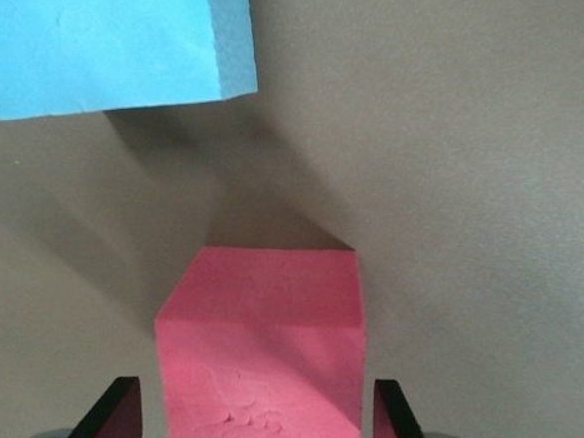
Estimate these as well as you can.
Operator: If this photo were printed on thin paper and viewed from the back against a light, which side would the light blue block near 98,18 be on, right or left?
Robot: right
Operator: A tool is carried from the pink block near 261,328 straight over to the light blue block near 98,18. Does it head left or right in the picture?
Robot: left
